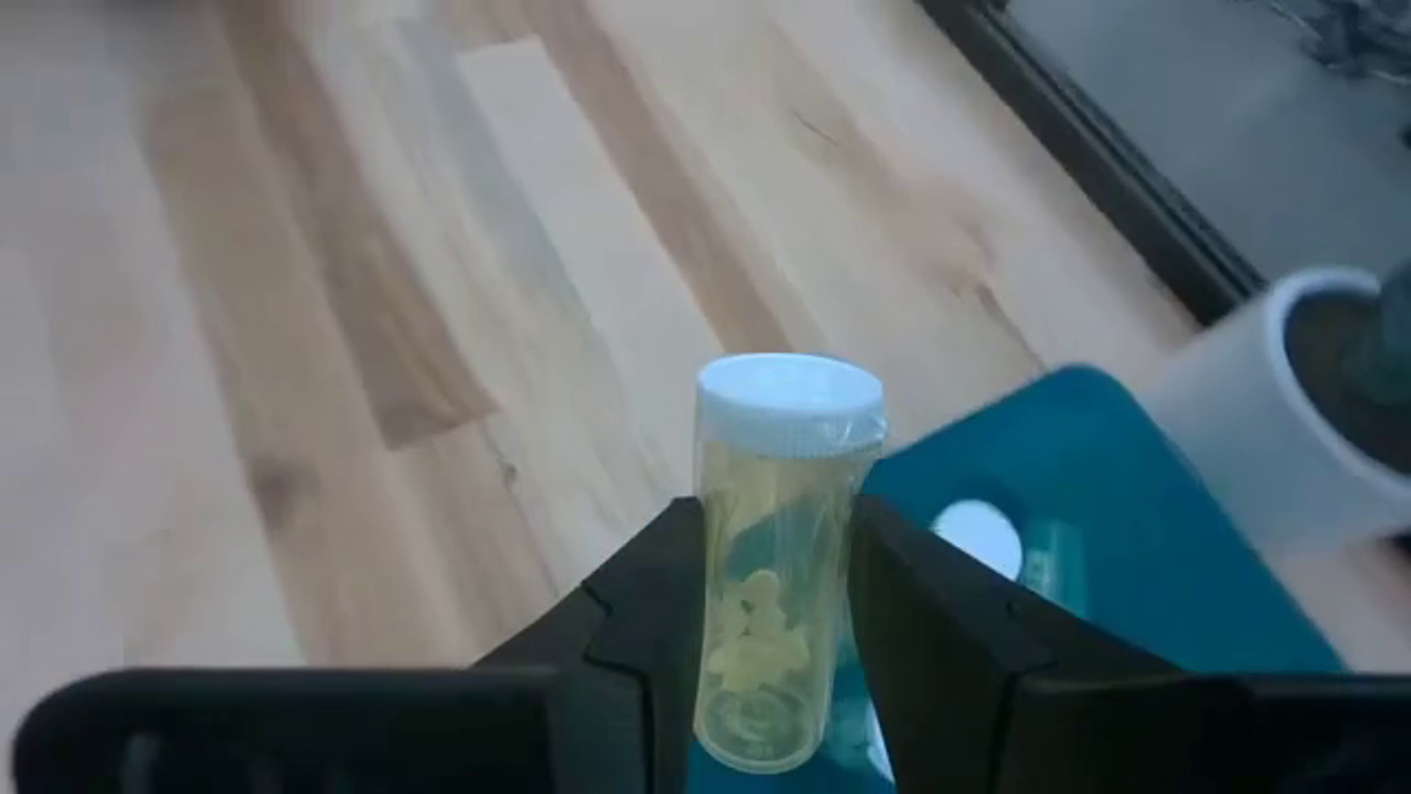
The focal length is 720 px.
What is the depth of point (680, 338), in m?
0.292
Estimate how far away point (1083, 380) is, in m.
0.236
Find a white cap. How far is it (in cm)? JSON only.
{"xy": [785, 404], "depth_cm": 9.3}
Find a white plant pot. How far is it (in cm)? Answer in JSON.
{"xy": [1310, 497], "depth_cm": 24.4}
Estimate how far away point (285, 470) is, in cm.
24.1
